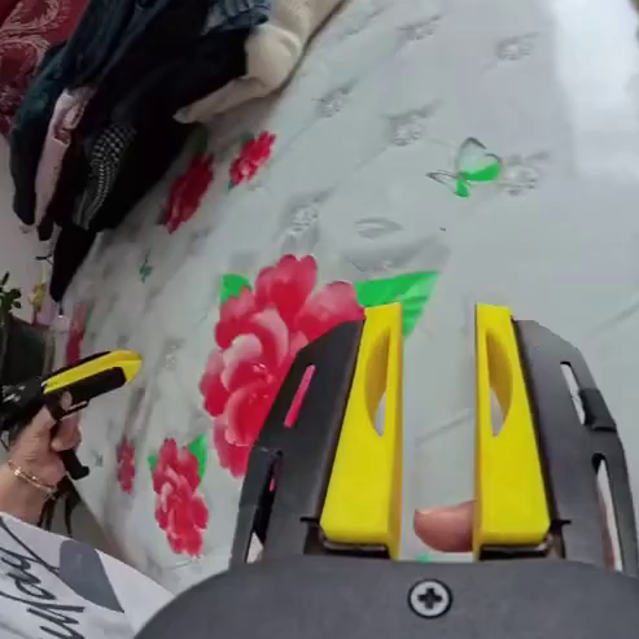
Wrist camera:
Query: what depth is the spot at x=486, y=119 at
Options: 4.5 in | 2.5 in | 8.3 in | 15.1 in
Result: 8.3 in
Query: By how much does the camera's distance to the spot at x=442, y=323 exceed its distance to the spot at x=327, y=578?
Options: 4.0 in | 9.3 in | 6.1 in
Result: 6.1 in
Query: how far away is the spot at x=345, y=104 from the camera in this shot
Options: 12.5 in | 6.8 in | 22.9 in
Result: 12.5 in
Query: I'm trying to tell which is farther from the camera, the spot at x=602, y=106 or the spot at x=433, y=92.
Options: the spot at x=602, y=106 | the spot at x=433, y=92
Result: the spot at x=433, y=92
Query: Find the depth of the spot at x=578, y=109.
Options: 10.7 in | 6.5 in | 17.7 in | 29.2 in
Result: 6.5 in
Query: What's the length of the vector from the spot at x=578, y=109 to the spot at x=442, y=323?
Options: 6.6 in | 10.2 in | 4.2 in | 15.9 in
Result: 6.6 in
